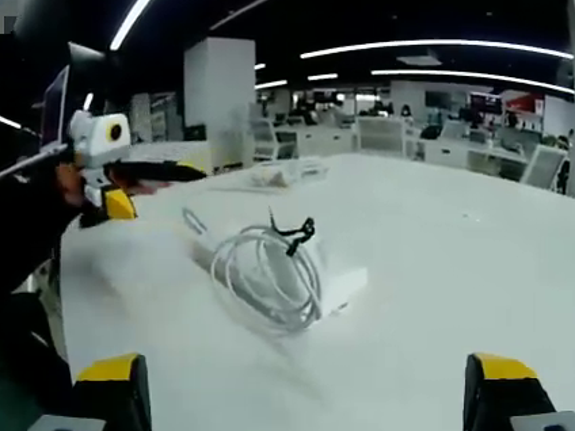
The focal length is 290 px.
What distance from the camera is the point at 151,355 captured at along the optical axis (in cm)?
19.8

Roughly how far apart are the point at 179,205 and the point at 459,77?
550.7 centimetres

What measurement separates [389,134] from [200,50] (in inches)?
153.24

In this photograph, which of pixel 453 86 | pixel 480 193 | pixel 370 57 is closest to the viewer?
pixel 480 193

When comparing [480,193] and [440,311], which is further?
[480,193]

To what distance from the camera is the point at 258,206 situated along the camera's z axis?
555 millimetres

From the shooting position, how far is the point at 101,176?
11.90 inches

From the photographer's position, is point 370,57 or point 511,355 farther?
point 370,57

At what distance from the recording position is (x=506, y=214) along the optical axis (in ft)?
1.517

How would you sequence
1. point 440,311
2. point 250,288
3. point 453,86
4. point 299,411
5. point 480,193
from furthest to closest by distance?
point 453,86
point 480,193
point 250,288
point 440,311
point 299,411

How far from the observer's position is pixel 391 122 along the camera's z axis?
225.6cm

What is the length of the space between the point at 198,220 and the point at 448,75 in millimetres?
5519

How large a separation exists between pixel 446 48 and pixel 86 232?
221.56 inches

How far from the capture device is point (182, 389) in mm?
167

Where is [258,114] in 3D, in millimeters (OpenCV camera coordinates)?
(-433, -1459, 3961)

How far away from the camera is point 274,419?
146 mm

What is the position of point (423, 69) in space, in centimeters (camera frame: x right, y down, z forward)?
(246.1, -277.4, 442.1)

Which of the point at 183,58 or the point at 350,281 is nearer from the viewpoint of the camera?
the point at 350,281

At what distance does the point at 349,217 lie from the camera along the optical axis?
0.477 m

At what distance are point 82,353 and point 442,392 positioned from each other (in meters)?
0.299

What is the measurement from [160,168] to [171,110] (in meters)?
6.135

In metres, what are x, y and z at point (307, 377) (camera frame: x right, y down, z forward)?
(0.012, 0.113, 0.178)

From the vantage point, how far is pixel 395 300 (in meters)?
0.255
